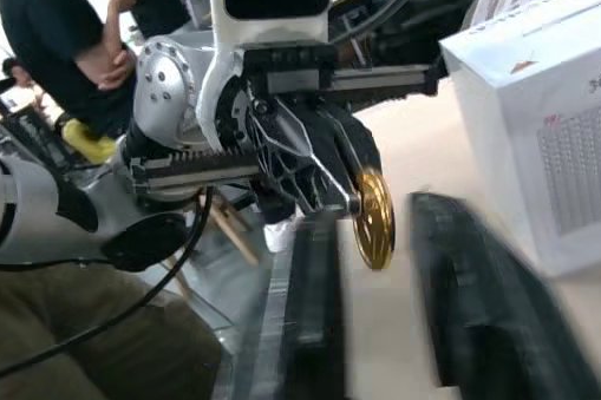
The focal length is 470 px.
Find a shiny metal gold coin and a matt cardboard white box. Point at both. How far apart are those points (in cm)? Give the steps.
Shiny metal gold coin: pixel (374, 223), depth: about 10.6 cm
Matt cardboard white box: pixel (585, 86), depth: about 24.9 cm
Difference in the image plane: about 14.4 cm
Depth difference = 24.9 - 10.6 = 14.3 cm
Straight-line distance = sqrt(difference in the image plane^2 + depth difference^2) = sqrt(14.4^2 + 14.3^2) = 20.3 cm
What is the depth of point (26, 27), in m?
1.086
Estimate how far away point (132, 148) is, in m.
0.333
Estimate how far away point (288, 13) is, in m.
0.183
